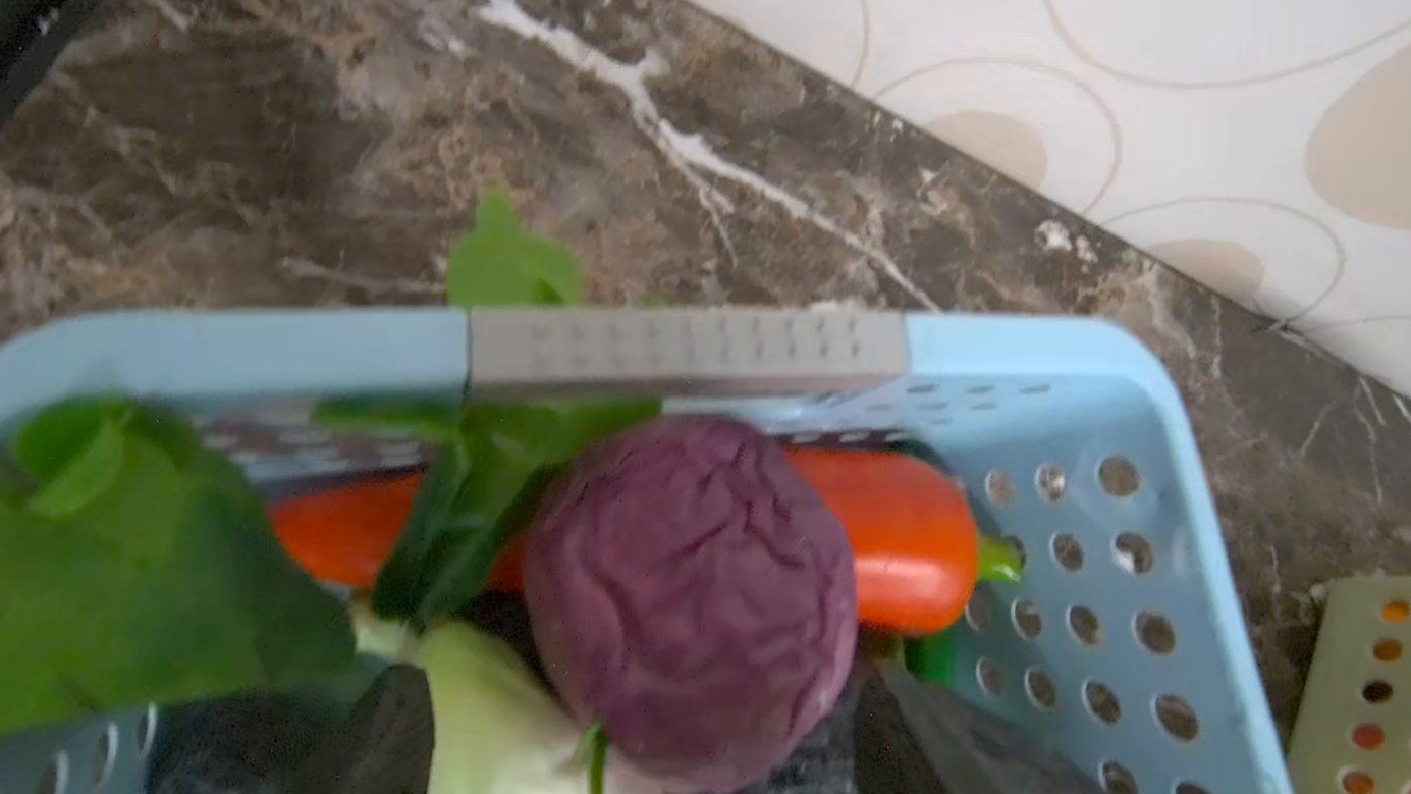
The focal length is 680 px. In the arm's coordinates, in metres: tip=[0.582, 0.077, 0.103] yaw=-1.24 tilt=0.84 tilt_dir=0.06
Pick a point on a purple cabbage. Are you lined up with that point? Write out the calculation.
Purple cabbage: at (686, 606)
Spot straight below the gripper: (621, 705)
Error right in the picture ≈ 0.008 m
Error up in the picture ≈ 0.012 m
Picture right, in the arm's axes = (cos(yaw), sin(yaw)) = (cos(-1.24), sin(-1.24)) = (0.325, -0.946)
Picture up, in the arm's axes = (-sin(yaw), cos(yaw)) = (0.946, 0.325)
Move = error right · picture right + error up · picture up = 0.008 · (0.325, -0.946) + 0.012 · (0.946, 0.325) = (0.014, -0.004) m
Goal = tip + move = (0.582, 0.077) + (0.014, -0.004) = (0.596, 0.073) m
Distance to move = √(0.014² + (-0.004)²) = 0.015 m
Lined up (within 0.02 m)? 0.015 < 0.02, so yes
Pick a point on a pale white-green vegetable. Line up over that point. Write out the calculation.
Pale white-green vegetable: at (519, 777)
Spot straight below the gripper: (621, 705)
Error right in the picture ≈ -0.012 m
Error up in the picture ≈ -0.012 m
Picture right, in the arm's axes = (cos(yaw), sin(yaw)) = (cos(-1.24), sin(-1.24)) = (0.325, -0.946)
Picture up, in the arm's axes = (-sin(yaw), cos(yaw)) = (0.946, 0.325)
Move = error right · picture right + error up · picture up = -0.012 · (0.325, -0.946) + (-0.012) · (0.946, 0.325) = (-0.015, 0.007) m
Goal = tip + move = (0.582, 0.077) + (-0.015, 0.007) = (0.567, 0.084) m
Distance to move = √((-0.015)² + 0.007²) = 0.017 m
Lined up before the move (within 0.02 m)? 0.017 < 0.02, so yes
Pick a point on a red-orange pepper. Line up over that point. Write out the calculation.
Red-orange pepper: at (889, 542)
Spot straight below the gripper: (621, 705)
Error right in the picture ≈ 0.072 m
Error up in the picture ≈ 0.023 m
Picture right, in the arm's axes = (cos(yaw), sin(yaw)) = (cos(-1.24), sin(-1.24)) = (0.325, -0.946)
Picture up, in the arm's axes = (-sin(yaw), cos(yaw)) = (0.946, 0.325)
Move = error right · picture right + error up · picture up = 0.072 · (0.325, -0.946) + 0.023 · (0.946, 0.325) = (0.045, -0.061) m
Goal = tip + move = (0.582, 0.077) + (0.045, -0.061) = (0.627, 0.016) m
Distance to move = √(0.045² + (-0.061)²) = 0.076 m
Lined up before the move (within 0.02 m)? 0.076 ≥ 0.02, so no
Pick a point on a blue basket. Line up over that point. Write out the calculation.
Blue basket: at (1144, 370)
Spot straight below the gripper: (621, 705)
Error right in the picture ≈ 0.111 m
Error up in the picture ≈ 0.054 m
Picture right, in the arm's axes = (cos(yaw), sin(yaw)) = (cos(-1.24), sin(-1.24)) = (0.325, -0.946)
Picture up, in the arm's axes = (-sin(yaw), cos(yaw)) = (0.946, 0.325)
Move = error right · picture right + error up · picture up = 0.111 · (0.325, -0.946) + 0.054 · (0.946, 0.325) = (0.087, -0.087) m
Goal = tip + move = (0.582, 0.077) + (0.087, -0.087) = (0.669, -0.010) m
Distance to move = √(0.087² + (-0.087)²) = 0.123 m
Lined up before the move (within 0.02 m)? 0.123 ≥ 0.02, so no
